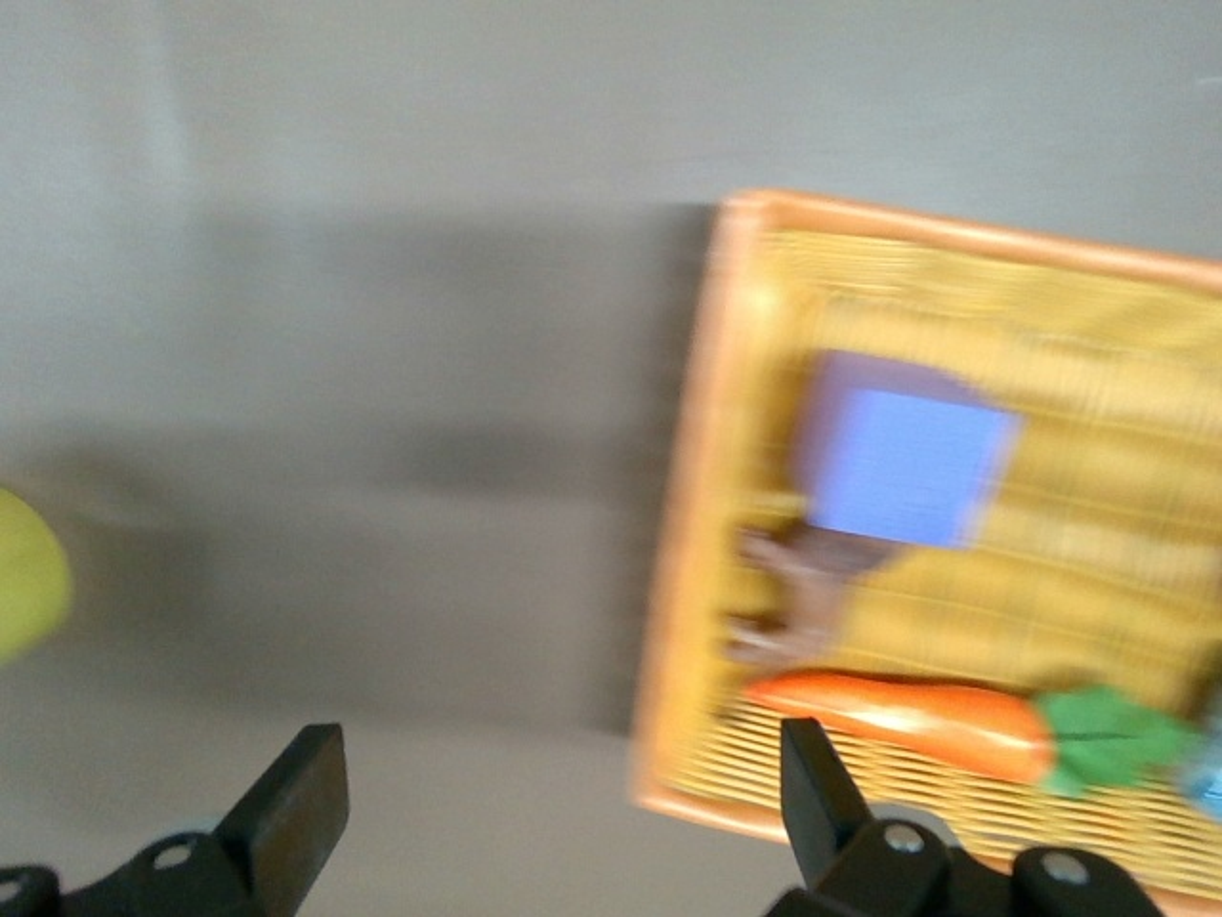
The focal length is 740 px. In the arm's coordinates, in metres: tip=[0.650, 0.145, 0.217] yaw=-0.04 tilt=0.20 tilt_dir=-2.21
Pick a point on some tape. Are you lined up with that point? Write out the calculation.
Tape: at (21, 575)
Going straight down, the gripper lands at: (636, 462)
Error right in the image ≈ -0.331 m
Error up in the image ≈ -0.061 m
Image right, in the arm's axes = (cos(yaw), sin(yaw)) = (cos(-0.04), sin(-0.04)) = (0.999, -0.040)
Image up, in the arm's axes = (-sin(yaw), cos(yaw)) = (0.040, 0.999)
Move = error right · image right + error up · image up = -0.331 · (0.999, -0.040) + (-0.061) · (0.040, 0.999) = (-0.333, -0.048) m
New position = tip + move = (0.650, 0.145) + (-0.333, -0.048) = (0.317, 0.097) m
Length of the move = √((-0.333)² + (-0.048)²) = 0.336 m
Lined up (within 0.02 m)? 0.336 ≥ 0.02, so no
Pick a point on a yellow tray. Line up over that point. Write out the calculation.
Yellow tray: at (695, 497)
Going straight down, the gripper lands at: (636, 462)
Error right in the image ≈ 0.029 m
Error up in the image ≈ 0.005 m (measured in the arm's xy plane; from this camera angle, the point appears below the landing spot)
Image right, in the arm's axes = (cos(yaw), sin(yaw)) = (cos(-0.04), sin(-0.04)) = (0.999, -0.040)
Image up, in the arm's axes = (-sin(yaw), cos(yaw)) = (0.040, 0.999)
Move = error right · image right + error up · image up = 0.029 · (0.999, -0.040) + 0.005 · (0.040, 0.999) = (0.029, 0.004) m
New position = tip + move = (0.650, 0.145) + (0.029, 0.004) = (0.679, 0.149) m
Length of the move = √(0.029² + 0.004²) = 0.029 m
Lined up to begin with (within 0.02 m)? 0.029 ≥ 0.02, so no
